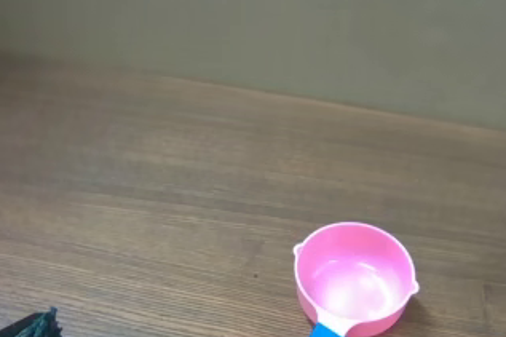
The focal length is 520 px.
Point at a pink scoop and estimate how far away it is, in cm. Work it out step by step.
Position in the image: (356, 285)
Edge pixels: (297, 289), (413, 270)
Size in pixels = √((413 − 297)² + (289 − 270)²) = 118 px
Physical size ≈ 7.7 cm
Depth = focal length × physical size / size in pixels = 520 × 7.7 / 118 = 33.9 cm
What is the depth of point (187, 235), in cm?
38.1
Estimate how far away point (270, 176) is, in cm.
46.3
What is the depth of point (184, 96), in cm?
58.8
